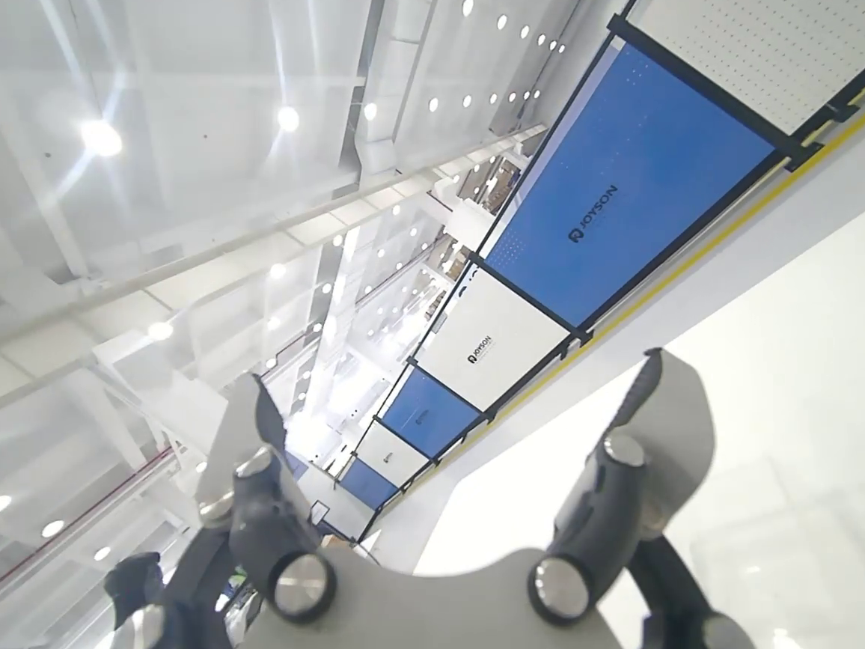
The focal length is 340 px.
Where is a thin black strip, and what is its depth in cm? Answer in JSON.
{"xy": [635, 37], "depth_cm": 146.9}
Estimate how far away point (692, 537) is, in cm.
25.2
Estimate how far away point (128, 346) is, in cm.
384.9
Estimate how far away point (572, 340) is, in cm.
263.1
